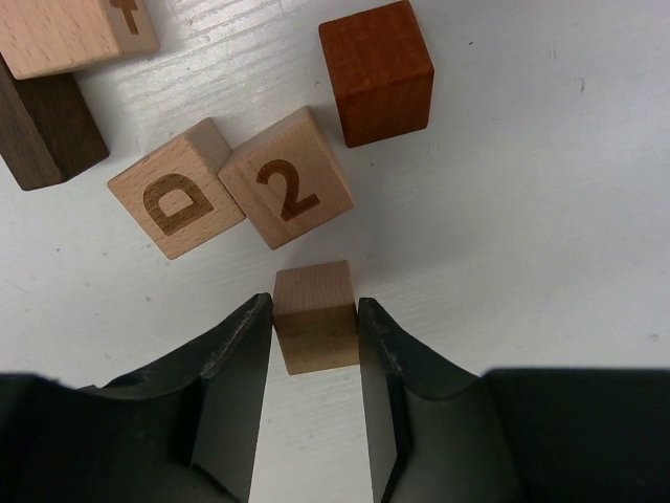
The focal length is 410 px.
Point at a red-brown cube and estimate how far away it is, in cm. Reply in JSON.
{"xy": [377, 71], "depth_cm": 11.9}
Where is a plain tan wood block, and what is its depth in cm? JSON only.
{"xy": [315, 320], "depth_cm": 14.2}
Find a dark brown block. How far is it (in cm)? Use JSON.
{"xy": [42, 126], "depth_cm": 11.2}
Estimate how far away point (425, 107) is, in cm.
13.1
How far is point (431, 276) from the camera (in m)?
0.17
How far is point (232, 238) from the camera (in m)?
0.16
